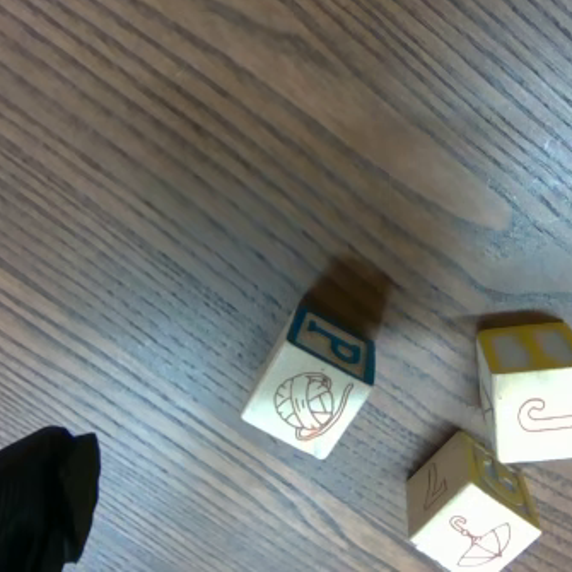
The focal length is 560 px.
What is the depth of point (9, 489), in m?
0.075
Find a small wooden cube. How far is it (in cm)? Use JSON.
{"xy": [472, 504], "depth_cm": 17.2}
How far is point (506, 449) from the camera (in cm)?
16.3
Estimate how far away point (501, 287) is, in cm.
18.1
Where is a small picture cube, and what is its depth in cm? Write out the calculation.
Position in the image: (536, 361)
Edge pixels: (534, 324), (545, 460)
Size in pixels = sqrt((545 - 534)^2 + (460 - 324)^2) = 136 px
Physical size: about 4.2 cm
Distance from the camera = focal length * physical size / size in pixels = 560 * 4.2 / 136 = 17.3 cm
